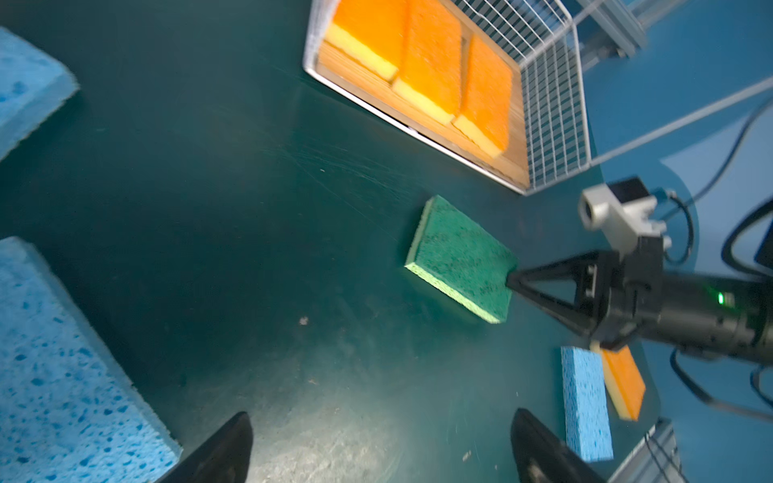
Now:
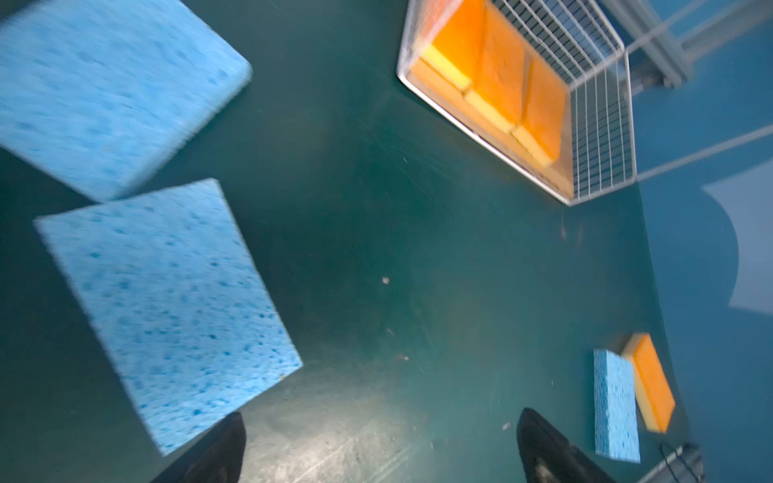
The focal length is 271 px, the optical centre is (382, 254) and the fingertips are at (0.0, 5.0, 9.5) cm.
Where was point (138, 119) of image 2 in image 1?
out of view
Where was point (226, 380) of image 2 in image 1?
out of view
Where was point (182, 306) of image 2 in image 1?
out of view
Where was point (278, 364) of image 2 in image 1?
[139, 471]
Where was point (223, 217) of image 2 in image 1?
[32, 289]
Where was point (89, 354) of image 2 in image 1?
out of view
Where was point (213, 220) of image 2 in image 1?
[13, 295]
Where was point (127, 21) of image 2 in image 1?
out of view
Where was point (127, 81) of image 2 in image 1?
out of view
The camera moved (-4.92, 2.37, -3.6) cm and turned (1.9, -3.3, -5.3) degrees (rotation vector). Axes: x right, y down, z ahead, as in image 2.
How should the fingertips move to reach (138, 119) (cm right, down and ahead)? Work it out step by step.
In image 1: out of view, so can't triangulate
Depth ≈ 14.5 cm
Right of the camera ≈ -13.1 cm
Down from the camera ≈ -6.8 cm
Offset = (right, down, depth) - fingertips = (-13.1, -6.8, 14.5) - (0.0, 5.0, 9.5) = (-13.1, -11.8, 5.0) cm
Would the fingertips close on that exact spot? no
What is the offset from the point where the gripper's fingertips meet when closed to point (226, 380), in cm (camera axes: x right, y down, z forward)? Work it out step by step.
In image 1: out of view, so can't triangulate
Depth ≈ 14.8 cm
Right of the camera ≈ -8.5 cm
Down from the camera ≈ 6.5 cm
Offset = (right, down, depth) - fingertips = (-8.5, 6.5, 14.8) - (0.0, 5.0, 9.5) = (-8.5, 1.5, 5.3) cm
Would the fingertips close on that exact spot? no
